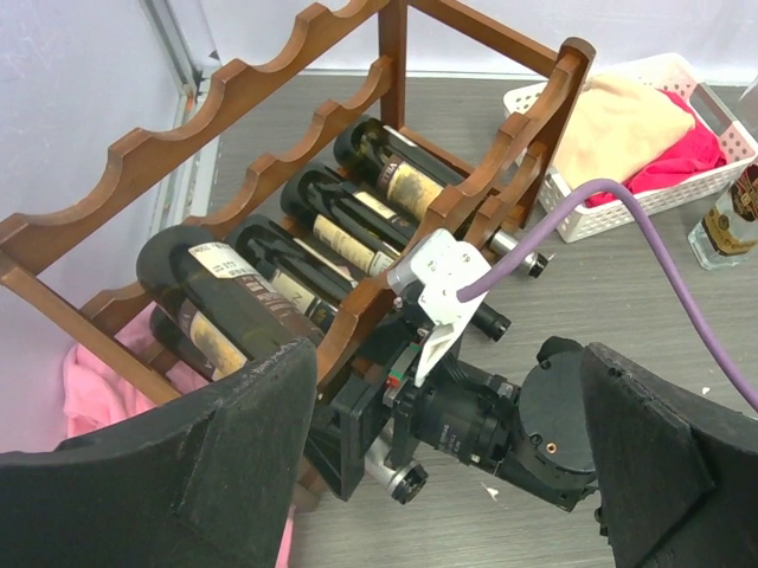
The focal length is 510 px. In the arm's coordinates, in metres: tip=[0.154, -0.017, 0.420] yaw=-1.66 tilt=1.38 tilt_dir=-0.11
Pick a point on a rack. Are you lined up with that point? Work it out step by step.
Rack: pixel (13, 251)
Going straight down, the gripper lands at: (410, 504)
Offset right in the image ~ -0.259 m
Offset up in the image ~ 0.115 m
Image right, in the arm's axes = (cos(yaw), sin(yaw)) = (cos(-1.66), sin(-1.66)) = (-0.089, -0.996)
Image up, in the arm's axes = (-sin(yaw), cos(yaw)) = (0.996, -0.089)
Move = offset right * image right + offset up * image up = -0.259 * (-0.089, -0.996) + 0.115 * (0.996, -0.089) = (0.138, 0.248) m
Target = tip + move = (0.154, -0.017) + (0.138, 0.248) = (0.292, 0.231) m
Length of the move = sqrt(0.138**2 + 0.248**2) = 0.284 m
Lined up (within 0.02 m)? 0.284 >= 0.02, so no
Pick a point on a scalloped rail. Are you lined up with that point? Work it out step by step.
Scalloped rail: pixel (146, 154)
Going straight down, the gripper lands at: (410, 504)
Offset right in the image ~ -0.204 m
Offset up in the image ~ 0.201 m
Image right, in the arm's axes = (cos(yaw), sin(yaw)) = (cos(-1.66), sin(-1.66)) = (-0.089, -0.996)
Image up, in the arm's axes = (-sin(yaw), cos(yaw)) = (0.996, -0.089)
Move = offset right * image right + offset up * image up = -0.204 * (-0.089, -0.996) + 0.201 * (0.996, -0.089) = (0.218, 0.185) m
Target = tip + move = (0.154, -0.017) + (0.218, 0.185) = (0.372, 0.168) m
Length of the move = sqrt(0.218**2 + 0.185**2) = 0.286 m
Lined up (within 0.02 m)? 0.286 >= 0.02, so no
